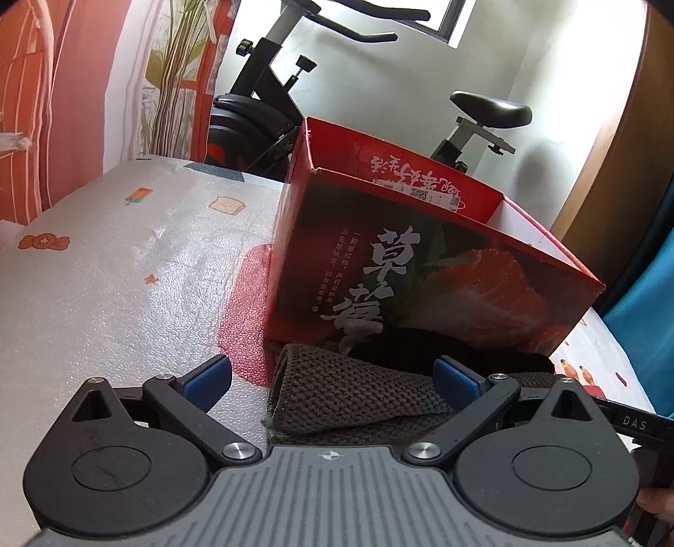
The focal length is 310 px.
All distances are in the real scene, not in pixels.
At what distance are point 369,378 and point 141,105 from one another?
47.4cm

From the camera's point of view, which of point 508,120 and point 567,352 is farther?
point 508,120

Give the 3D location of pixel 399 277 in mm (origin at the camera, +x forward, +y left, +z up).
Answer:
(187, -40, 3)

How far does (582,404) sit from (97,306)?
266mm

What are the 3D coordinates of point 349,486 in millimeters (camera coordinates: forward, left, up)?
(49, -3, -37)

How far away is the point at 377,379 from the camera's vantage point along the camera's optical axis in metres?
0.160

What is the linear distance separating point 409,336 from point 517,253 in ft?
0.306

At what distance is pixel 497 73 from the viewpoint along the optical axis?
81.6 centimetres

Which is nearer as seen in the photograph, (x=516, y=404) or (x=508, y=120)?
(x=516, y=404)

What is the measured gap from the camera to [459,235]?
17.2cm

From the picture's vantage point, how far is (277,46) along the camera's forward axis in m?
0.608

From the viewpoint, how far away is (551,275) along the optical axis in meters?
0.198

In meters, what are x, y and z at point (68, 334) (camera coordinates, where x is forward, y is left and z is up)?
(0.151, 0.174, -0.034)

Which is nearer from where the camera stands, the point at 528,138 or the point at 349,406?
the point at 349,406

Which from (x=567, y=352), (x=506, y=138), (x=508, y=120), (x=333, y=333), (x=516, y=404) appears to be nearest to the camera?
(x=516, y=404)

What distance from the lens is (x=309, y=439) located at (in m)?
0.145

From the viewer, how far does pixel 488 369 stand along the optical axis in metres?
0.223

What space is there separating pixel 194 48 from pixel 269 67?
11.49 inches

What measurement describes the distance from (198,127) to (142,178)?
0.968 feet

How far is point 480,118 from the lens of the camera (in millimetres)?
685

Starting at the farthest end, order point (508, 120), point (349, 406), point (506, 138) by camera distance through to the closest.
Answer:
point (506, 138) → point (508, 120) → point (349, 406)

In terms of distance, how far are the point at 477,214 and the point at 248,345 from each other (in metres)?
0.344

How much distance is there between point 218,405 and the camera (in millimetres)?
165
